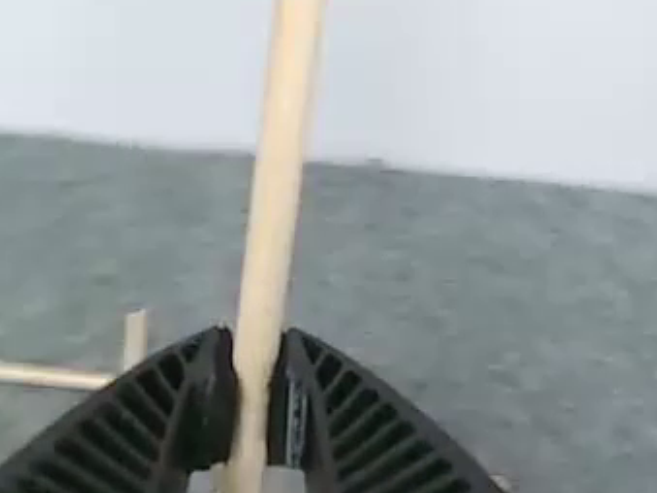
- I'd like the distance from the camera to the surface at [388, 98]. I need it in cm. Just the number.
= 52
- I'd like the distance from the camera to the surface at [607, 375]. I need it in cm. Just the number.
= 47
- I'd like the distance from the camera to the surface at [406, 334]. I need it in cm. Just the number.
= 46
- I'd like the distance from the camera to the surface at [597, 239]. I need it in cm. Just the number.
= 52
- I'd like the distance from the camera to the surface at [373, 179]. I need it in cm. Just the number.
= 52
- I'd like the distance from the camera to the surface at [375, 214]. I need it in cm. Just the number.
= 51
